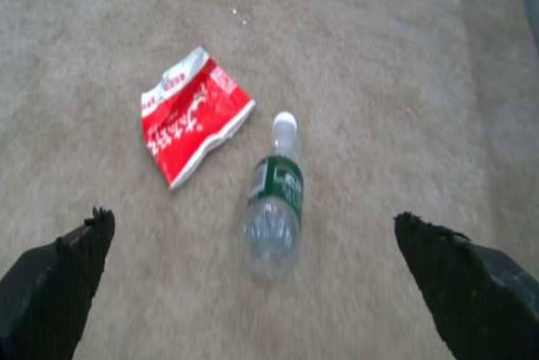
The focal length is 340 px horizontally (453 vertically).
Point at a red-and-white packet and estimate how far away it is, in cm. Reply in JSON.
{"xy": [195, 109], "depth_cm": 44.5}
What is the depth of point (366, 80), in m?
0.549
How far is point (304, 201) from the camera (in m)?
0.414
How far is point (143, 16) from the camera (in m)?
0.595
